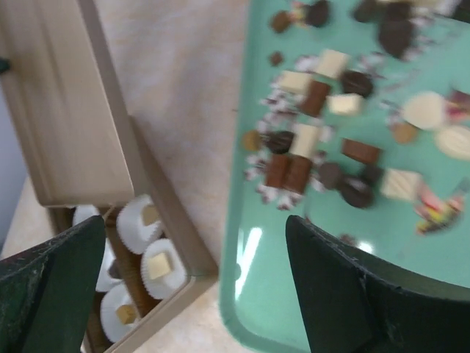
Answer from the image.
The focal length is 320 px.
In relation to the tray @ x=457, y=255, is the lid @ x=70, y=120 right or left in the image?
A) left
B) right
A) left
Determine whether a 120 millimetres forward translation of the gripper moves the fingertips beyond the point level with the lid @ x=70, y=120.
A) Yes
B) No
B) No
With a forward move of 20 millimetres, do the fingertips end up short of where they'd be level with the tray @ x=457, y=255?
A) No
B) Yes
B) Yes
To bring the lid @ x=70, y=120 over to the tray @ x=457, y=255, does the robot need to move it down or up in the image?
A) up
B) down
B) down
